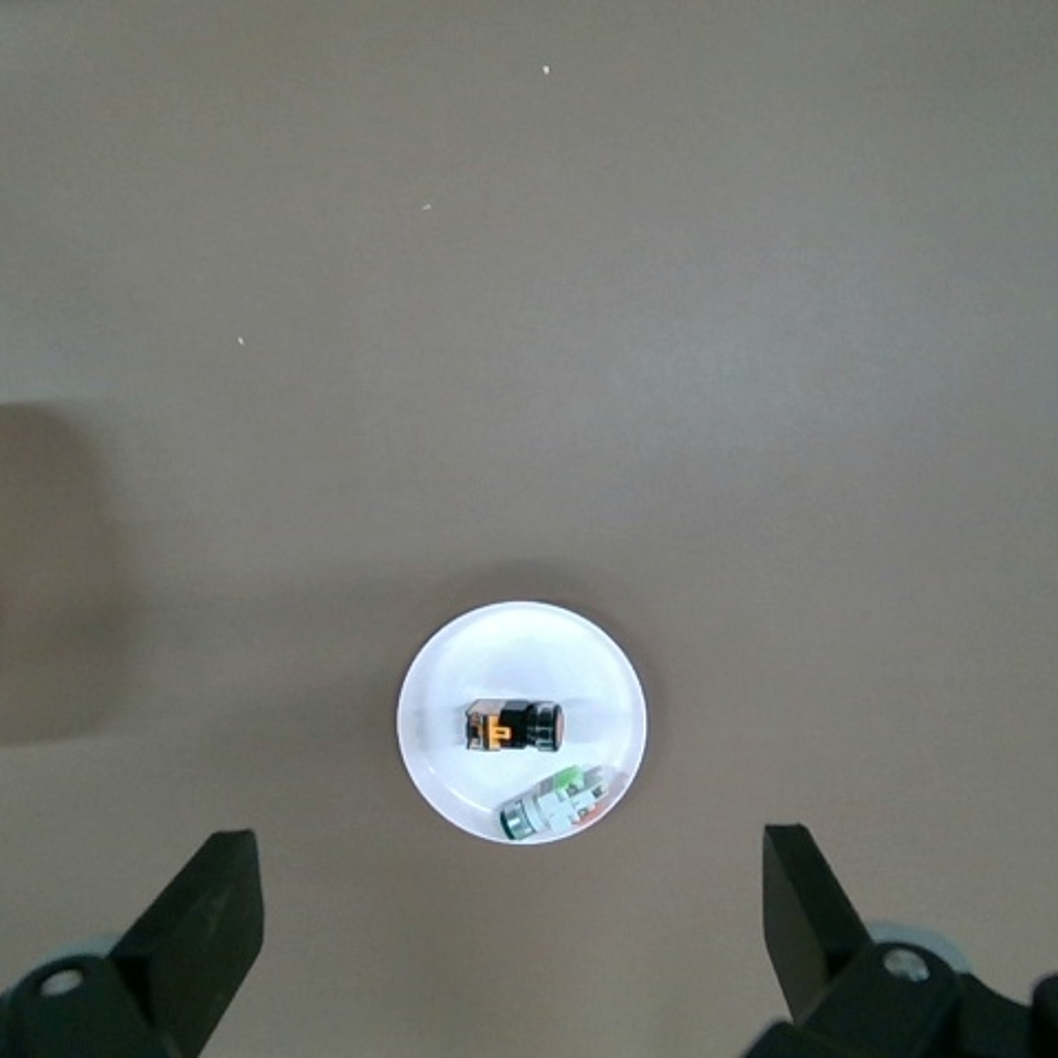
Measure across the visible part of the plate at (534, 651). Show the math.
True span: about 18.4 cm
Opposite edges: (397, 722), (644, 722)
Apparent span = 644 - 397 = 247 px
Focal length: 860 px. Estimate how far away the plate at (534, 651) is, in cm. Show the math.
Distance from the camera = focal length * true span / apparent span = 860 * 18.4 / 247 = 64.1 cm
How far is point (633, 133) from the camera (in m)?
0.608
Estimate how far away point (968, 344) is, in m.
0.617
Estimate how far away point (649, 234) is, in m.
0.614
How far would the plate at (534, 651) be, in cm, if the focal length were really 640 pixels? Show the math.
Distance from the camera = focal length * true span / apparent span = 640 * 18.4 / 247 = 47.7 cm
